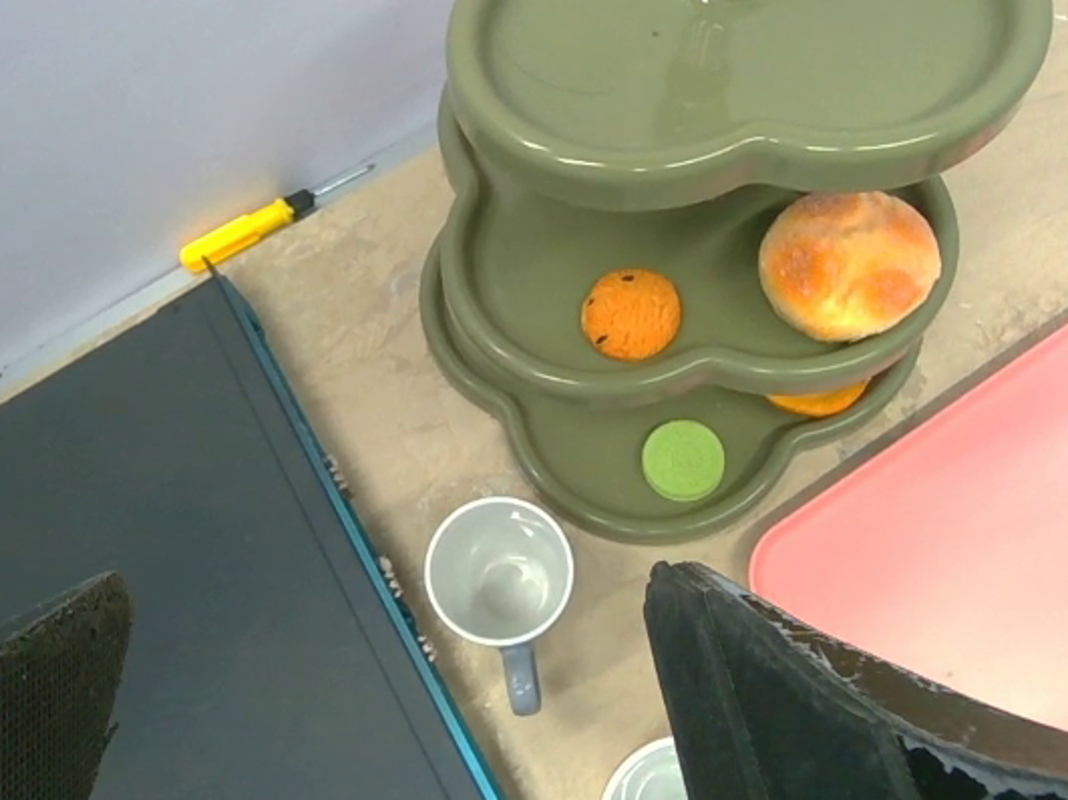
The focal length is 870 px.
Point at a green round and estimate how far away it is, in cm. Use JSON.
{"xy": [682, 461], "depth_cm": 47.5}
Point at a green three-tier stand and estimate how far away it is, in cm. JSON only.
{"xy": [527, 378], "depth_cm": 36.1}
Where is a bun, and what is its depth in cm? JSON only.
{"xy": [847, 262], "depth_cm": 32.9}
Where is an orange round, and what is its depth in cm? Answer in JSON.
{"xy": [630, 310], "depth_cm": 36.4}
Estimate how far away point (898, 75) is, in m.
0.262
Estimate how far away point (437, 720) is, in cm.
42.6
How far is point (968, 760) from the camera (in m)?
0.064
